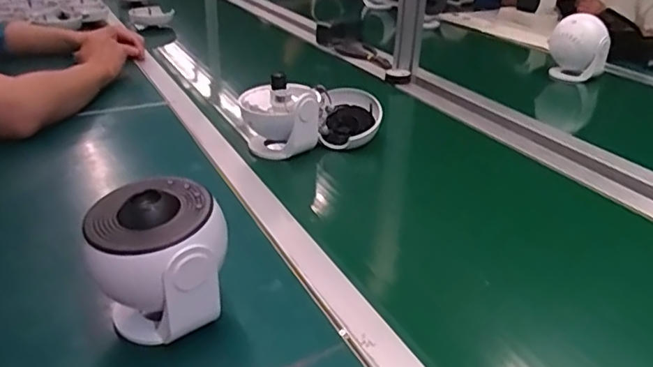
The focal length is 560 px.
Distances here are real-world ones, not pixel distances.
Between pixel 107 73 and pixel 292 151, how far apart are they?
46.2 cm

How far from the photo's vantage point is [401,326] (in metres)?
1.469

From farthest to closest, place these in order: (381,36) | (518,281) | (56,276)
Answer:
(381,36)
(518,281)
(56,276)

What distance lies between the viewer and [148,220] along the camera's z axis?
44.9cm

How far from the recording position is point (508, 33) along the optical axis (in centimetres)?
167.4

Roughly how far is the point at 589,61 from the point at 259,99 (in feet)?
2.468

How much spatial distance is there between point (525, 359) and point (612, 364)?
19.1 cm

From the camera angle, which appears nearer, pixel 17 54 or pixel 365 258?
pixel 17 54

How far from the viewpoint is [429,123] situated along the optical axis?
1.222 metres

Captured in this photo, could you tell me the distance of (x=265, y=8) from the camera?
2.469m

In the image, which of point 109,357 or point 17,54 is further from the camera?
point 17,54

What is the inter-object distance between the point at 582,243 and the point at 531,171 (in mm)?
214

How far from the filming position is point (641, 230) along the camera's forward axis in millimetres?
1205

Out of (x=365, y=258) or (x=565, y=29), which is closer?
(x=565, y=29)

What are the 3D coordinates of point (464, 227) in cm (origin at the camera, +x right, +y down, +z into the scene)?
(34.0, 10.9, 137.0)

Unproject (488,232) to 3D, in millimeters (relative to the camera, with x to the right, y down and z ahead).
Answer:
(395, 120, 1357)

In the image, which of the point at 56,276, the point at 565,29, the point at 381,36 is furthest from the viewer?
the point at 381,36

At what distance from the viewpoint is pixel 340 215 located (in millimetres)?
1409

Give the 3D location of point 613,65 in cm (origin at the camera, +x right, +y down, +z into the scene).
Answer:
(67.9, -28.0, 131.9)

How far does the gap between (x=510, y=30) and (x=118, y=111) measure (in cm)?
121.2

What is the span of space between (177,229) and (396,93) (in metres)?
0.810

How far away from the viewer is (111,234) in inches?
17.29

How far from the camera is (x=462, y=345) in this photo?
1431 millimetres
